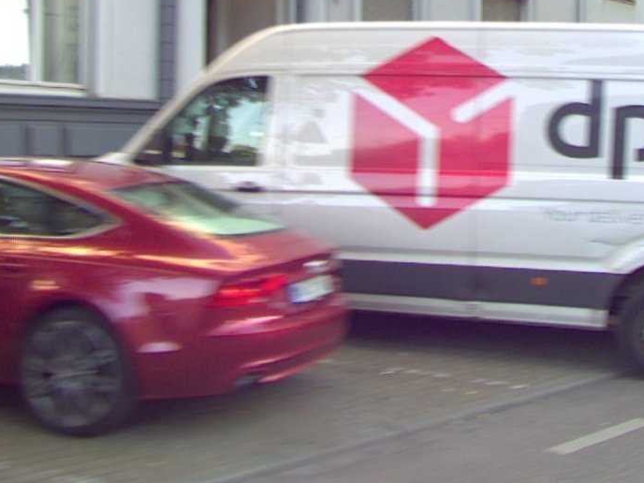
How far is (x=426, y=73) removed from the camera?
7.16 m

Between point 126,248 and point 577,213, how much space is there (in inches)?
133

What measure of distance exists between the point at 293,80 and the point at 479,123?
5.10 ft

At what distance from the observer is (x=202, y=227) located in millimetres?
5233

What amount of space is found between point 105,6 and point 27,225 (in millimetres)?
5964

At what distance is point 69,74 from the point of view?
38.3 ft

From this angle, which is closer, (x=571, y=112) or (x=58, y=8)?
(x=571, y=112)

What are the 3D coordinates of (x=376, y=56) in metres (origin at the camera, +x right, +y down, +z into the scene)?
(0.44, -1.41, 7.26)

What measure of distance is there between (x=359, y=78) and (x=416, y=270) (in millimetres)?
1533

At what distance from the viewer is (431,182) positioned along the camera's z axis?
7113 millimetres

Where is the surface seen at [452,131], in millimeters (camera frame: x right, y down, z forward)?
(1012, -817, 7092)

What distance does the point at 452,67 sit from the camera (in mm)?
7095

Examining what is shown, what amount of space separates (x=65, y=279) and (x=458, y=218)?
3092 mm

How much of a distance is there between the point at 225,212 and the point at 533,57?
2637 mm

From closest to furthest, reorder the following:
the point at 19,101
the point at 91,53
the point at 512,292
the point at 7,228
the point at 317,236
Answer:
the point at 7,228
the point at 317,236
the point at 512,292
the point at 19,101
the point at 91,53

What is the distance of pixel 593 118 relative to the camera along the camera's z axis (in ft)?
22.1

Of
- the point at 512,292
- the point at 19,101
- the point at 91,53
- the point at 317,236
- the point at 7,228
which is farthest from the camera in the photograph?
the point at 91,53

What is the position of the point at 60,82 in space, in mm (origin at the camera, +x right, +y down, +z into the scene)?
(-3119, -1837, 11237)

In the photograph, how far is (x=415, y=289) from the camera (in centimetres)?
721

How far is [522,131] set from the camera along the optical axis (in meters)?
6.94

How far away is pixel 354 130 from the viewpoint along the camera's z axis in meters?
7.30

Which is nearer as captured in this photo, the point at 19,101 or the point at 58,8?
the point at 19,101
